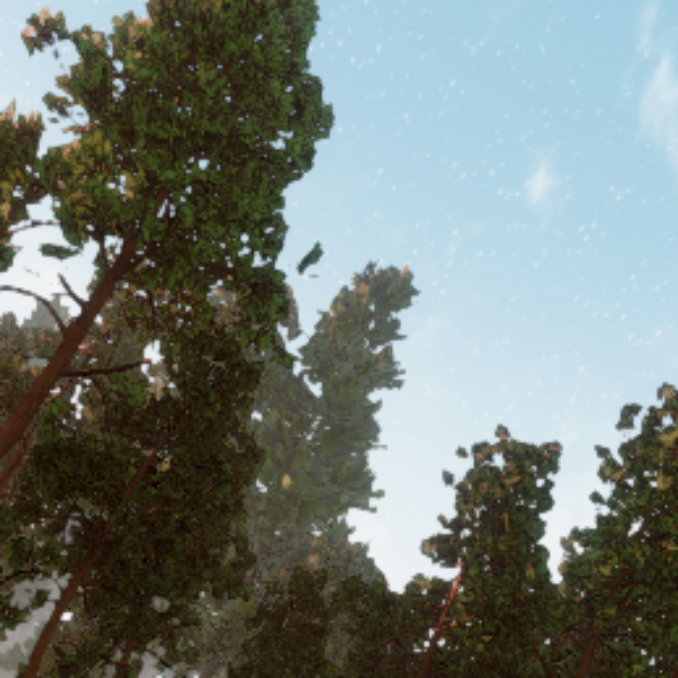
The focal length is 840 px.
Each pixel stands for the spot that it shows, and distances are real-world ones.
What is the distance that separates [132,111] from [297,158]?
9163 mm

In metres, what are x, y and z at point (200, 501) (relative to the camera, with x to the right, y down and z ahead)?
(-6.78, 7.98, 39.55)

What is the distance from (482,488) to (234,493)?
655 inches

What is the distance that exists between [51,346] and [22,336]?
7.17 m

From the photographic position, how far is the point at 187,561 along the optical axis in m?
40.7

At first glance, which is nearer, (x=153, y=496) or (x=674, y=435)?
(x=153, y=496)

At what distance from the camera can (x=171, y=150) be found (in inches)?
1612

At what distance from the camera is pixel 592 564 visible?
5877 centimetres

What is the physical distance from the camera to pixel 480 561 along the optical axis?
5383cm

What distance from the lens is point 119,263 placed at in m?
46.9

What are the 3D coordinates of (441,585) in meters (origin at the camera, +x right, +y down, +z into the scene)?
(6.69, 16.43, 54.31)

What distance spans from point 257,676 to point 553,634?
1822 centimetres

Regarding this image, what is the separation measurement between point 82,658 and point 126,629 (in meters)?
2.77

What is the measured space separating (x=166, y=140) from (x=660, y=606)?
39.9 metres

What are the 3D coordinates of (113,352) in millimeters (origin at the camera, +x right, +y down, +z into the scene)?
(-17590, 1266, 64456)

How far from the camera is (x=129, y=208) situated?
43.8 m

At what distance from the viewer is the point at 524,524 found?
183 ft

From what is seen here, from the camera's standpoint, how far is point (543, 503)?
185 feet

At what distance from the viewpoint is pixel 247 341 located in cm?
4629
